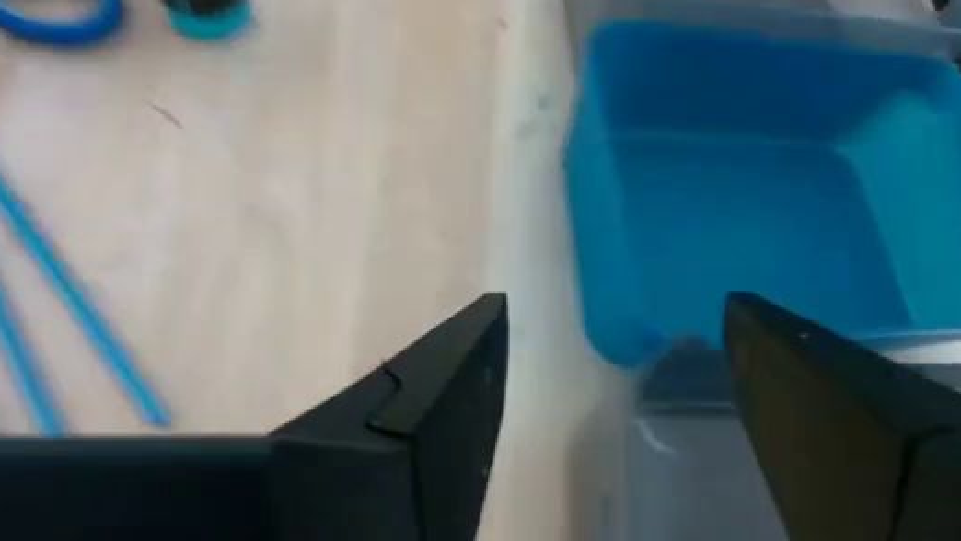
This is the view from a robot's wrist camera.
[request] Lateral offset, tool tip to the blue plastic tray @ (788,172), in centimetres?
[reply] right: 10.9 cm
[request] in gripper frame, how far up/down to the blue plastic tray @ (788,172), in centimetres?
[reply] down: 3.2 cm
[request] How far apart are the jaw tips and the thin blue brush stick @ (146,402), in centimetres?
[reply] around 16.9 cm
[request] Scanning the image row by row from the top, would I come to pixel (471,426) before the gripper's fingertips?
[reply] no
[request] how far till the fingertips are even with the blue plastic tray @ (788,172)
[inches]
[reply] around 7.8 in
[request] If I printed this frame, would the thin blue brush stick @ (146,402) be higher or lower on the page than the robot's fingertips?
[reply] lower
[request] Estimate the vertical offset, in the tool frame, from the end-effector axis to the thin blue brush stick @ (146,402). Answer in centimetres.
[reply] down: 6.7 cm
